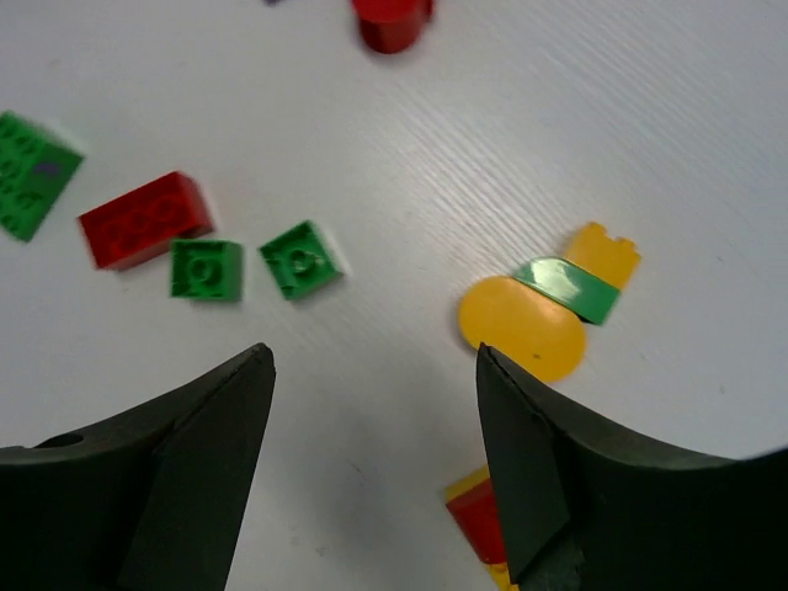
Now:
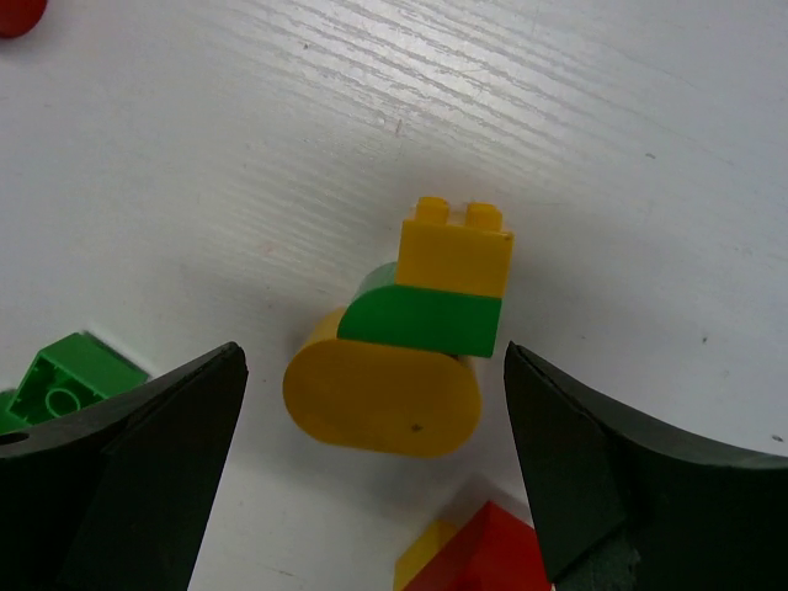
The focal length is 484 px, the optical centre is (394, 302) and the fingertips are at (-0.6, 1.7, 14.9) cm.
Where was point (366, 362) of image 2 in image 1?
[523, 300]
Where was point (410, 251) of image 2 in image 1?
[577, 243]
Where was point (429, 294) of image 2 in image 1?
[578, 272]
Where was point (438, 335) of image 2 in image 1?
[574, 299]
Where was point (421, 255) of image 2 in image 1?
[582, 247]
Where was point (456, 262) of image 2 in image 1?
[601, 259]
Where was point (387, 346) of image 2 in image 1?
[540, 294]
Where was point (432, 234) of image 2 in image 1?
[592, 238]
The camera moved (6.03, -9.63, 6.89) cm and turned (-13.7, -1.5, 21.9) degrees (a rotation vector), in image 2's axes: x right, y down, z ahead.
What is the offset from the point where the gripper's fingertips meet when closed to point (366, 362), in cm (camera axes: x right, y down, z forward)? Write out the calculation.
In image 1: (523, 300)
Lens distortion: small
Without the rotation = (523, 300) rotated by (13.7, 1.5, -21.9) degrees = (509, 130)
Parallax in y = 130 - 362 = -232 px
Pixels from centre = 130 - 302 = -172 px
Depth = (focal length · move down - pixels from centre · move ahead) / parallax = (484 · (-9.63) - (-172) · 6.89) / (-232) = (-4660.92 - (-1185.08)) / (-232) = -3475.84 / (-232) = 15.0 cm
Right of the camera = (x - centre x) · depth / focal length = (366 - 394) · 15.0 / 484 = -0.9 cm
Down from the camera = (y - centre y) · depth / focal length = (362 - 302) · 15.0 / 484 = 1.9 cm
From the fingertips = (right, down, depth) - fingertips = (-0.9, 1.9, 15.0) - (-0.6, 1.7, 14.9) = (-0.3, 0.2, 0.1) cm
Between the fingers? yes
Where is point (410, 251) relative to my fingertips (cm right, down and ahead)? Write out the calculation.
In image 1: (577, 243)
Lens distortion: small
Without the rotation = (577, 243) rotated by (13.7, 1.5, -21.9) degrees = (545, 47)
Parallax in y = 47 - 251 = -204 px
Pixels from centre = 47 - 302 = -255 px
Depth = (focal length · move down - pixels from centre · move ahead) / parallax = (484 · (-9.63) - (-255) · 6.89) / (-204) = (-4660.92 - (-1756.95)) / (-204) = -2903.97 / (-204) = 14.2 cm
Right of the camera = (x - centre x) · depth / focal length = (410 - 394) · 14.2 / 484 = 0.5 cm
Down from the camera = (y - centre y) · depth / focal length = (251 - 302) · 14.2 / 484 = -1.5 cm
From the fingertips = (right, down, depth) - fingertips = (0.5, -1.5, 14.2) - (-0.6, 1.7, 14.9) = (1.1, -3.2, -0.7) cm
Between the fingers? no
